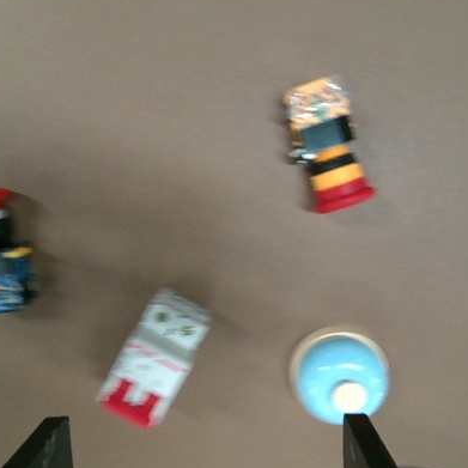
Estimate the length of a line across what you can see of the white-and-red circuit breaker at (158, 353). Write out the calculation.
Real size ≈ 8.0 cm
Opposite edges: (124, 418), (187, 301)
Size in pixels = √((187 − 124)² + (418 − 301)²) = 133 px
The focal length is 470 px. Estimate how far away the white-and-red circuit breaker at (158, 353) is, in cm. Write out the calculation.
Depth = focal length × real size / size in pixels = 470 × 8.0 / 133 = 28.3 cm
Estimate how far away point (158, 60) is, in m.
0.290
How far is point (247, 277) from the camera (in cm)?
31.5
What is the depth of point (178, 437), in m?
0.337
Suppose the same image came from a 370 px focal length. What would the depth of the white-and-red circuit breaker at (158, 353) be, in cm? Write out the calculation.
Depth = focal length × real size / size in pixels = 370 × 8.0 / 133 = 22.3 cm
